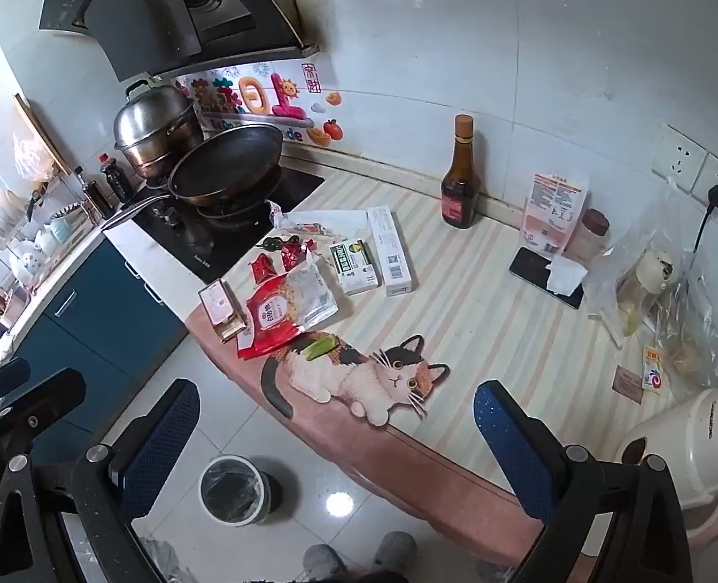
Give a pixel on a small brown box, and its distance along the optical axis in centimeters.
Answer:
(221, 308), 61.3 centimeters

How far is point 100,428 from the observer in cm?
119.8

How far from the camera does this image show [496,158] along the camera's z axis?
570mm

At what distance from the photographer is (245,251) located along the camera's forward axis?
720 millimetres

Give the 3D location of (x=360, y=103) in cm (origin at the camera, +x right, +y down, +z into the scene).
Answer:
(0.8, -42.2, 65.8)

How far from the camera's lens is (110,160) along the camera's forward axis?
34.93 inches

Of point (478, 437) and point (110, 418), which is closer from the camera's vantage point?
point (478, 437)

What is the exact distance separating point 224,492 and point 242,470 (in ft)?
0.406

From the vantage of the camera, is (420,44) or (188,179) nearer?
(420,44)

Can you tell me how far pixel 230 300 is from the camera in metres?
0.625

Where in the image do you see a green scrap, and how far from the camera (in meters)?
(320,345), 0.552 meters

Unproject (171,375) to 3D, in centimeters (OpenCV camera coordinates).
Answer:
(-93.3, 42.7, 142.5)

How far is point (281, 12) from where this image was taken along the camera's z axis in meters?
0.433

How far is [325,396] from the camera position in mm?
509

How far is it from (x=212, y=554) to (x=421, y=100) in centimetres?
164.5

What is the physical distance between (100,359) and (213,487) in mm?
769

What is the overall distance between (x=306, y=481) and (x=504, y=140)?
1254mm

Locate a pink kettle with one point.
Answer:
[702, 449]

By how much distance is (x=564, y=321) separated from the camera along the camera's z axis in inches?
20.26

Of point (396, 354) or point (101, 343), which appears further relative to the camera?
point (101, 343)

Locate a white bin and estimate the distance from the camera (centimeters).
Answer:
(234, 489), 97.6 centimeters
